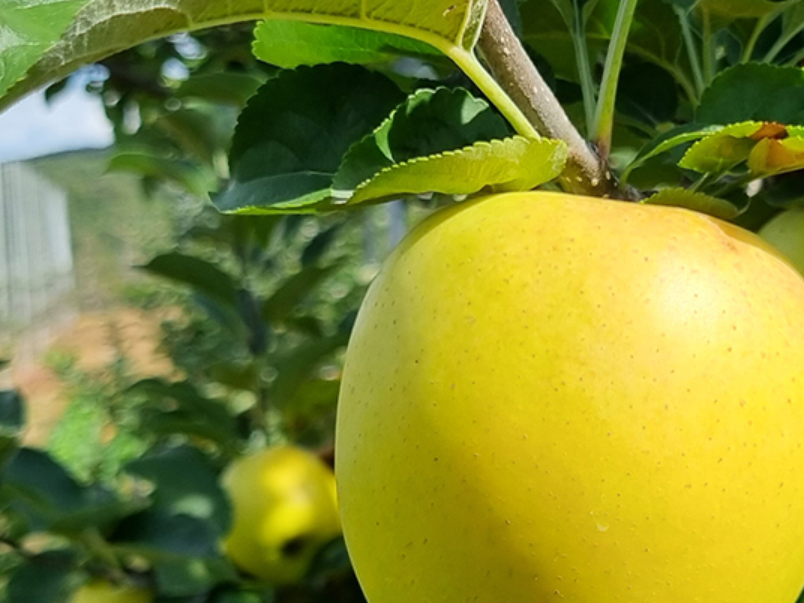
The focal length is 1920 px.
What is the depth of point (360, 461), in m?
0.312
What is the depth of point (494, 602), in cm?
30.1
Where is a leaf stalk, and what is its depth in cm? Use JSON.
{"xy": [621, 42], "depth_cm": 33.1}
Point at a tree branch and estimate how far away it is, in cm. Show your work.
Location: (540, 102)
Edge pixels: (488, 2), (603, 195)
Apparent size = √((603 − 488)² + (195 − 2)²) = 225 px
Actual size ≈ 3.8 cm
Depth = focal length × actual size / apparent size = 1920 × 3.8 / 225 = 32.4 cm
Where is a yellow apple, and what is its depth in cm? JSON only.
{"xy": [588, 453], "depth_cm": 29.4}
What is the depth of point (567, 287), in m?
0.297
